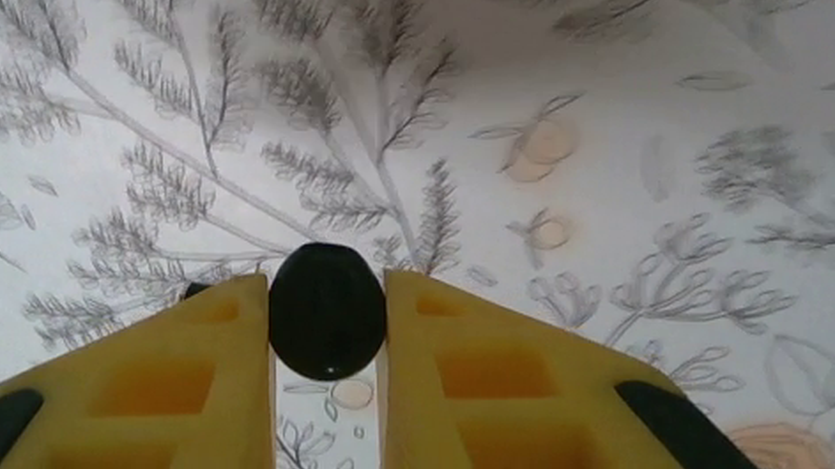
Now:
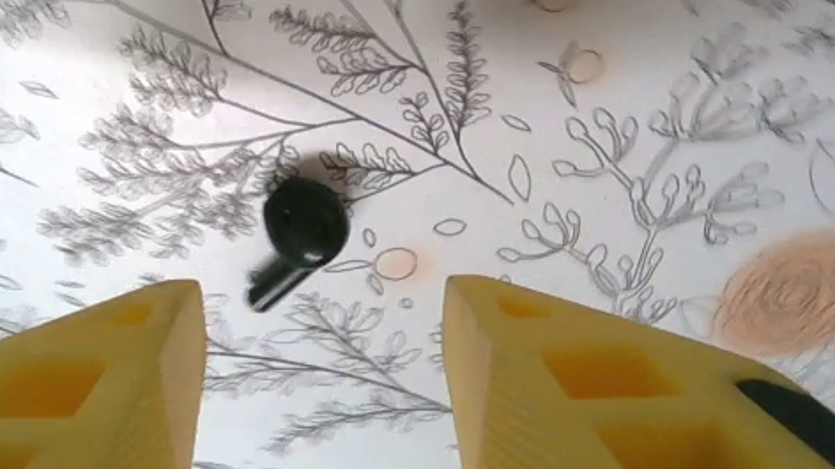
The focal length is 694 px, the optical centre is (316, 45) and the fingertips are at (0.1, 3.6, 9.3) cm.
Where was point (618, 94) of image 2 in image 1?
[581, 264]
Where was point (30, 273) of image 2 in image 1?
[6, 350]
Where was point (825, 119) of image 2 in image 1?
[785, 315]
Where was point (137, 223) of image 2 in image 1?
[112, 319]
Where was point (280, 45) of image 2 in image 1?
[267, 178]
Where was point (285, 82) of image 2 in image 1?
[267, 211]
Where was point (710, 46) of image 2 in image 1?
[673, 232]
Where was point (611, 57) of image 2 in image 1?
[576, 229]
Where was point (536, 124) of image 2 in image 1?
[501, 281]
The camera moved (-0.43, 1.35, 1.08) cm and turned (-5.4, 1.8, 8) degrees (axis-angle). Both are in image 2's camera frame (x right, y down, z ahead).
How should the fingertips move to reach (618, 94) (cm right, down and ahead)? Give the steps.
Match in image 1: (581, 264)
Lens distortion: small
With the camera's turn undone = (581, 264) rotated by (5.4, -1.8, -8) degrees = (573, 156)
Parallax in y = 156 - 94 = 62 px
Pixels from centre = 156 - 45 = 111 px
Depth = (focal length * move down - pixels from centre * move ahead) / parallax = (694 * 1.35 - 111 * 1.08) / 62 = (936.9 - 119.88) / 62 = 817.02 / 62 = 13.2 cm
Right of the camera = (x - centre x) * depth / focal length = (618 - 316) * 13.2 / 694 = 5.7 cm
Down from the camera = (y - centre y) * depth / focal length = (94 - 45) * 13.2 / 694 = 0.9 cm
Offset = (right, down, depth) - fingertips = (5.7, 0.9, 13.2) - (0.1, 3.6, 9.3) = (5.6, -2.7, 3.9) cm
Is that point where the fingertips would close? no
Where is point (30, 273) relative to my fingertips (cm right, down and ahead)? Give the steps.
Match in image 1: (6, 350)
Lens distortion: small
With the camera's turn undone = (6, 350) rotated by (5.4, -1.8, -8) degrees = (32, 318)
Parallax in y = 318 - 273 = 45 px
Pixels from centre = 318 - 45 = 273 px
Depth = (focal length * move down - pixels from centre * move ahead) / parallax = (694 * 1.35 - 273 * 1.08) / 45 = (936.9 - 294.84) / 45 = 642.06 / 45 = 14.3 cm
Right of the camera = (x - centre x) * depth / focal length = (30 - 316) * 14.3 / 694 = -5.9 cm
Down from the camera = (y - centre y) * depth / focal length = (273 - 45) * 14.3 / 694 = 4.7 cm
Offset = (right, down, depth) - fingertips = (-5.9, 4.7, 14.3) - (0.1, 3.6, 9.3) = (-6.0, 1.1, 5.0) cm
Is that point where the fingertips would close? no
